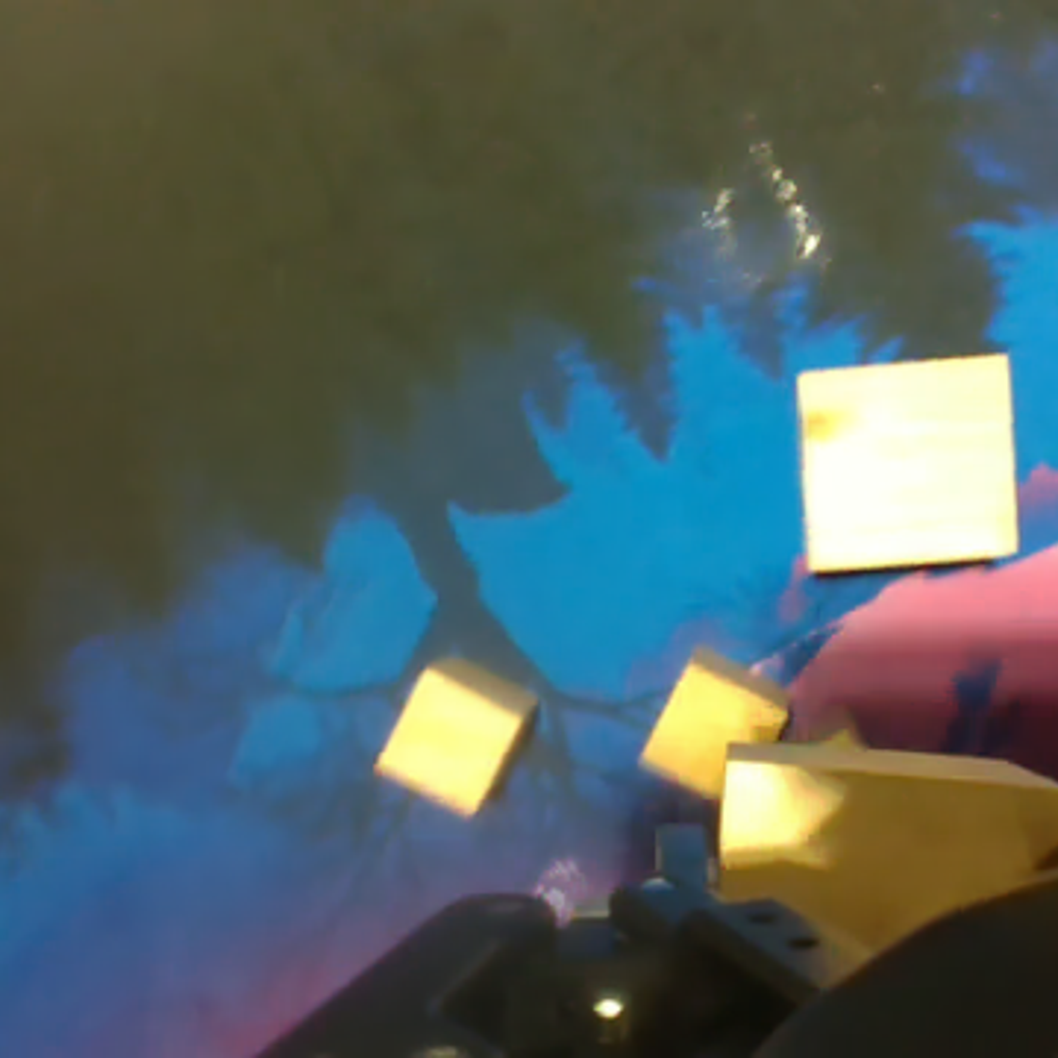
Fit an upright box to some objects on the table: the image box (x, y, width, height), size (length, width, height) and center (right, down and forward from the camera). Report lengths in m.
1. wooden block: [641, 649, 147, 147]; [0.034, 0.030, 0.030]; [0.052, 0.053, 0.365] m
2. wooden block: [376, 658, 162, 159]; [0.034, 0.032, 0.030]; [-0.018, 0.057, 0.378] m

